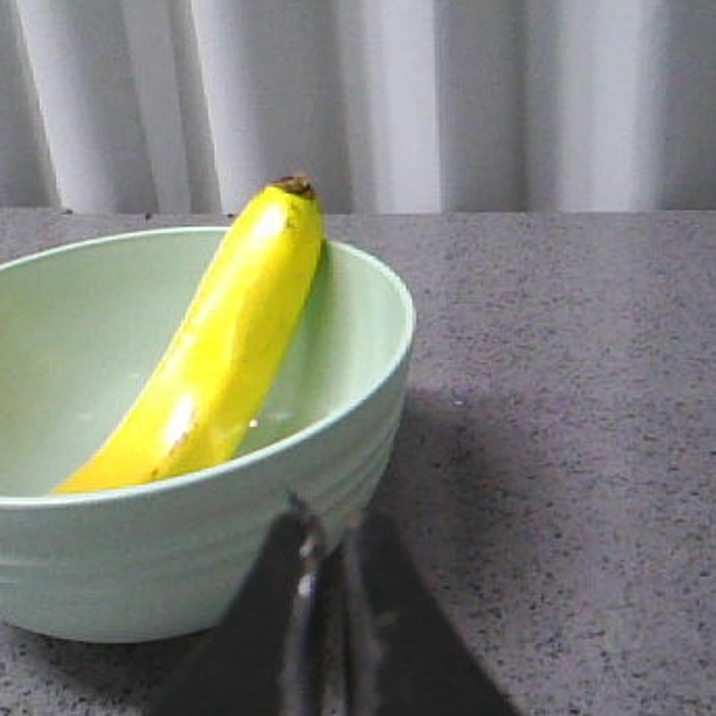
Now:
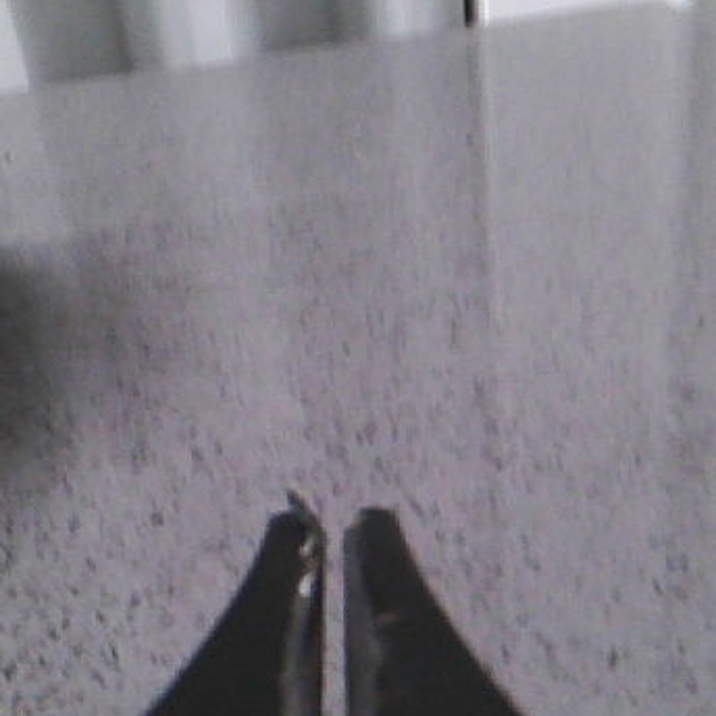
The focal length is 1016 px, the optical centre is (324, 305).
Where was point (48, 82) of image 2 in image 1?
[458, 210]
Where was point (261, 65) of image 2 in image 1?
[659, 225]
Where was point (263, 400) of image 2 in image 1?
[662, 613]
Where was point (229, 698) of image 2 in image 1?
on the gripper
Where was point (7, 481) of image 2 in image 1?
hidden
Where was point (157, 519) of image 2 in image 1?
[573, 707]
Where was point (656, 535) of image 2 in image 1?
out of view
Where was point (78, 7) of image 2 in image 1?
[495, 150]
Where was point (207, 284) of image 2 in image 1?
[608, 474]
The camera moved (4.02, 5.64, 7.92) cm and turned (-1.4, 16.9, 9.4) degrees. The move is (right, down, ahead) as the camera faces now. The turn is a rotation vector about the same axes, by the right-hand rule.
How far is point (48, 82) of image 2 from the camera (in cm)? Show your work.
In image 1: (458, 210)
Lens distortion: small
Corrected for the turn = (458, 210) rotated by (1.4, -16.9, -9.4) degrees = (138, 188)
Shift in y = 188 - 82 = 106 px
Pixels from centre = 188 - 305 = -117 px
Depth = (focal length × move down - pixels from centre × move ahead) / shift = (1016 × 5.64 - (-117) × 7.92) / 106 = (5730.24 - (-926.64)) / 106 = 6656.88 / 106 = 62.8 cm
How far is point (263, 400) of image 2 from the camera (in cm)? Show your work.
In image 1: (662, 613)
Lens distortion: small
Corrected for the turn = (662, 613) rotated by (1.4, -16.9, -9.4) degrees = (391, 538)
Shift in y = 538 - 400 = 138 px
Pixels from centre = 538 - 305 = 233 px
Depth = (focal length × move down - pixels from centre × move ahead) / shift = (1016 × 5.64 - 233 × 7.92) / 138 = (5730.24 - 1845.36) / 138 = 3884.88 / 138 = 28.2 cm
